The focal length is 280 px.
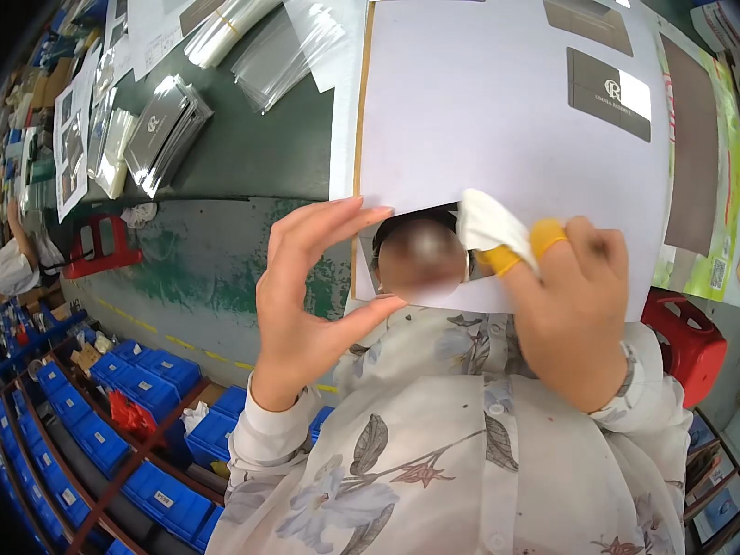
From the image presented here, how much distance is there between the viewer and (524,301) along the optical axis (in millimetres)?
139

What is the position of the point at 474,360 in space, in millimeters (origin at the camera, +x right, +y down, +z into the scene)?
(109, 88, 276)

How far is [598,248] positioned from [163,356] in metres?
1.947

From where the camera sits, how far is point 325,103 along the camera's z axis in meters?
0.178

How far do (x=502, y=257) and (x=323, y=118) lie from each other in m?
0.155

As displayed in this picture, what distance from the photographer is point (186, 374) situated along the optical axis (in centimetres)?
125.6

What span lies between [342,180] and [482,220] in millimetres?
101

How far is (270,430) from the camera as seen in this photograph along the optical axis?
21.7 centimetres

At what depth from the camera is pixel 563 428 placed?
0.514 ft

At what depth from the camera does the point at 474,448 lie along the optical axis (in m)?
0.172

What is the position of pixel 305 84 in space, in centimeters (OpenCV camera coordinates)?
(-5.1, -14.6, 17.5)

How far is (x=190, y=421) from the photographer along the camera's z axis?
3.741ft

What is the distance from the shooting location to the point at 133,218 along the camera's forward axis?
1053mm

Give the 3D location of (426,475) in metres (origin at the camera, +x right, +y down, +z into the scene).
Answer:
(0.036, 0.133, 0.155)

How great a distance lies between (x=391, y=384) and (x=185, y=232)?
1214mm

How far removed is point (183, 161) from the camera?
209mm
